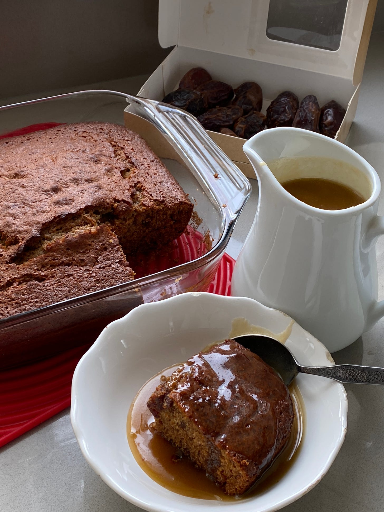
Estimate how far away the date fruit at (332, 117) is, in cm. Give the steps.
Endpoints: (336, 101), (323, 135)
Physical span ≈ 3.3 cm
Span in the image = √((336 - 323)² + (135 - 101)²) = 36 px
Focal length ≈ 490 px
Depth = focal length × physical span / span in the image = 490 × 3.3 / 36 = 44.9 cm
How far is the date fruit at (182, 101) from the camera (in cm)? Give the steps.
Endpoints: (168, 93), (206, 110)
Physical span ≈ 4.0 cm
Span in the image = √((206 - 168)² + (110 - 93)²) = 42 px
Depth = focal length × physical span / span in the image = 490 × 4.0 / 42 = 46.7 cm
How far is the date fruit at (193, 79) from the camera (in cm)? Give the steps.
Endpoints: (178, 87), (207, 71)
Physical span ≈ 3.4 cm
Span in the image = √((207 - 178)² + (87 - 71)²) = 33 px
Depth = focal length × physical span / span in the image = 490 × 3.4 / 33 = 50.5 cm
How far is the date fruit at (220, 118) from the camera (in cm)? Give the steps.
Endpoints: (197, 119), (242, 110)
Physical span ≈ 4.3 cm
Span in the image = √((242 - 197)² + (119 - 110)²) = 46 px
Depth = focal length × physical span / span in the image = 490 × 4.3 / 46 = 45.8 cm
